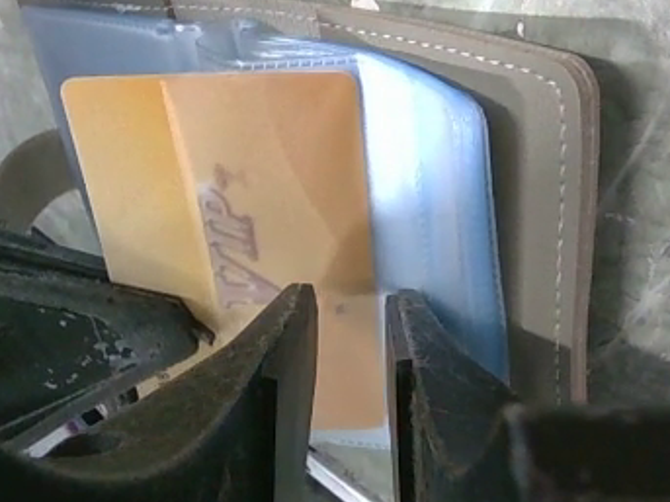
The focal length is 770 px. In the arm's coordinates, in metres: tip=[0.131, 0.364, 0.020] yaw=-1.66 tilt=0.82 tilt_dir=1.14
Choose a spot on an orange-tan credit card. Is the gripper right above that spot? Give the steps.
Orange-tan credit card: pixel (260, 196)
Going straight down, the gripper lands at: (366, 296)
Error right in the image ≈ -0.020 m
Error up in the image ≈ 0.018 m
Image right, in the arm's axes = (cos(yaw), sin(yaw)) = (cos(-1.66), sin(-1.66)) = (-0.089, -0.996)
Image up, in the arm's axes = (-sin(yaw), cos(yaw)) = (0.996, -0.089)
Move = error right × image right + error up × image up = -0.020 × (-0.089, -0.996) + 0.018 × (0.996, -0.089) = (0.020, 0.018) m
Target = tip + move = (0.131, 0.364) + (0.020, 0.018) = (0.151, 0.382) m
Length of the move = √(0.020² + 0.018²) = 0.027 m
Lined up (within 0.02 m)? 0.027 ≥ 0.02, so no
